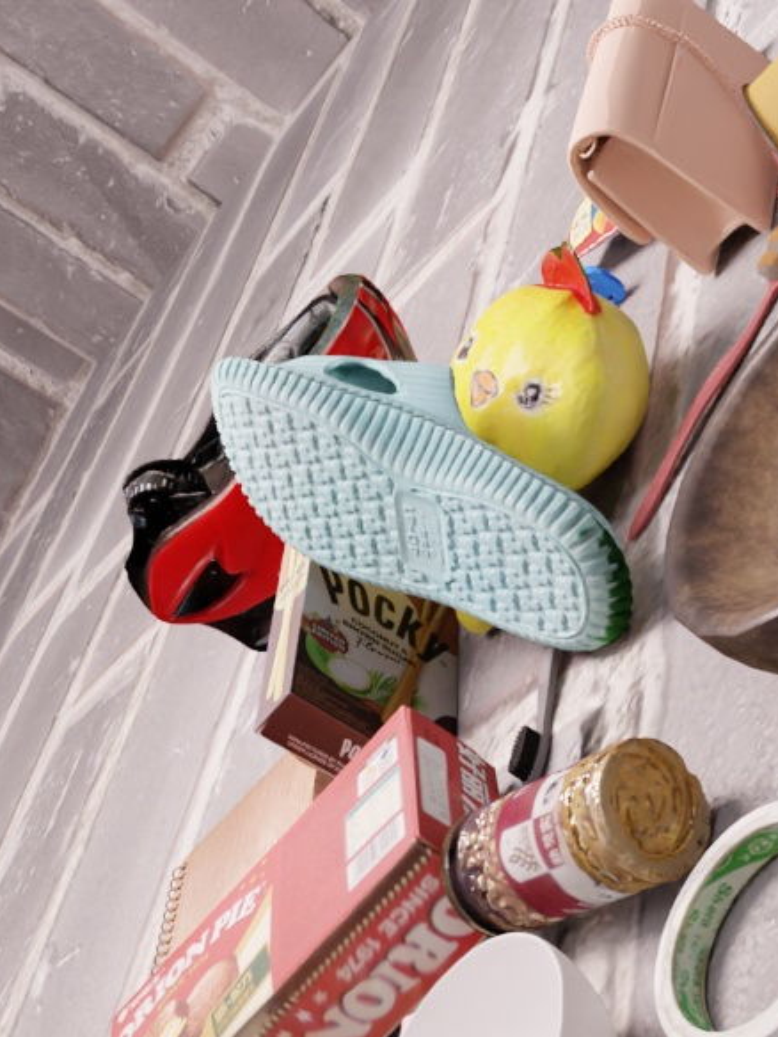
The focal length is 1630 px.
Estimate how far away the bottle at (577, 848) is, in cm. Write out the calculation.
Opposite edges: (446, 887), (706, 794)
Real span parallel to the image plane ≈ 10.8 cm
Span in the image = √((706 - 446)² + (887 - 794)²) = 276 px
Depth = focal length · real span / span in the image = 1630 · 10.8 / 276 = 63.8 cm
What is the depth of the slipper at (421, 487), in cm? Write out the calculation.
Opposite edges: (211, 408), (623, 551)
Real span parallel to the image plane ≈ 22.0 cm
Span in the image = √((623 - 211)² + (551 - 408)²) = 436 px
Depth = focal length · real span / span in the image = 1630 · 22.0 / 436 = 82.2 cm
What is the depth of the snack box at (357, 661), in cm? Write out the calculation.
Opposite edges: (329, 569), (329, 772)
Real span parallel to the image plane ≈ 11.0 cm
Span in the image = 772 - 569 = 203 px
Depth = focal length · real span / span in the image = 1630 · 11.0 / 203 = 88.3 cm
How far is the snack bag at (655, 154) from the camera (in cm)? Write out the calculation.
Opposite edges: (693, 2), (693, 269)
Real span parallel to the image plane ≈ 17.1 cm
Span in the image = 269 - 2 = 267 px
Depth = focal length · real span / span in the image = 1630 · 17.1 / 267 = 104.4 cm
